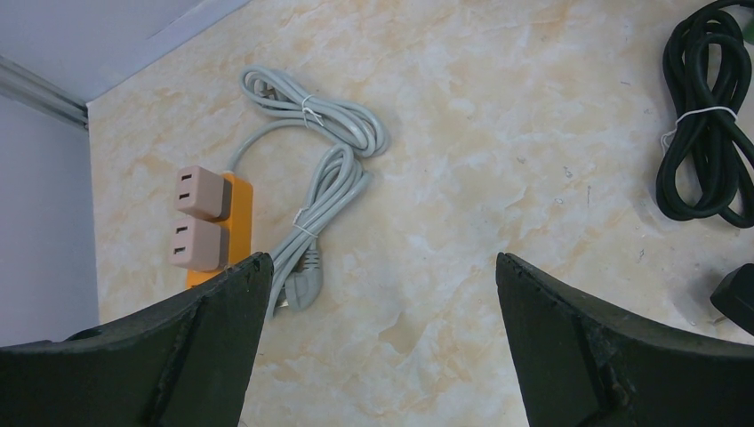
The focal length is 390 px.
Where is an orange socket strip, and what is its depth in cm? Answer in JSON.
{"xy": [236, 224], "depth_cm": 37.2}
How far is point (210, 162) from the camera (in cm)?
43.9
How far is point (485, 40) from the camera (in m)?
0.371
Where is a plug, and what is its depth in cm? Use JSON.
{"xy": [197, 251], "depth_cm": 32.1}
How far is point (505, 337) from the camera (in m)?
0.292
